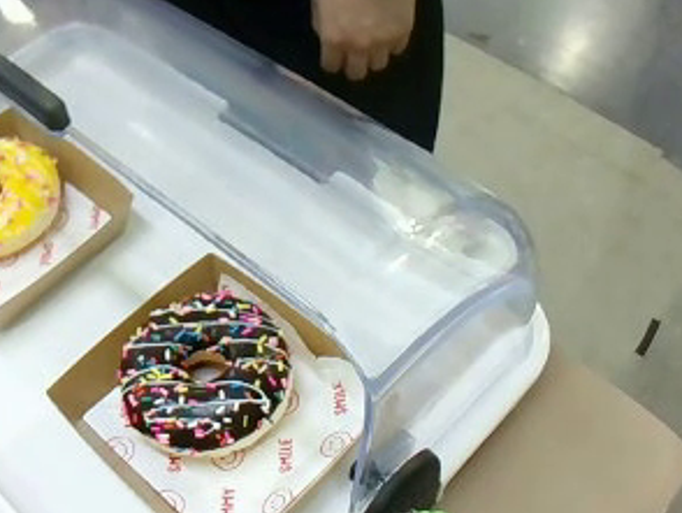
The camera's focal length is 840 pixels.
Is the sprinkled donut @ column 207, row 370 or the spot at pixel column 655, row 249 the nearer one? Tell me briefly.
Pretty sure it's the sprinkled donut @ column 207, row 370.

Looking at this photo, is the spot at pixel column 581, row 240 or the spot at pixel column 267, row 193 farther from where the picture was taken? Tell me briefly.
The farther one is the spot at pixel column 581, row 240.

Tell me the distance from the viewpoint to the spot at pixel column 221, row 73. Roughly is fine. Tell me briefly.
393 millimetres.

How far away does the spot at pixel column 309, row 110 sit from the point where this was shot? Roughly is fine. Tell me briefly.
382 millimetres, roughly.

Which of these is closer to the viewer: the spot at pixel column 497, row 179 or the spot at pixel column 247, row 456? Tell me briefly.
The spot at pixel column 247, row 456 is closest.

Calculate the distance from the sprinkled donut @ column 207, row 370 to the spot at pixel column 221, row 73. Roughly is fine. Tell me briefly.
About 153 millimetres apart.

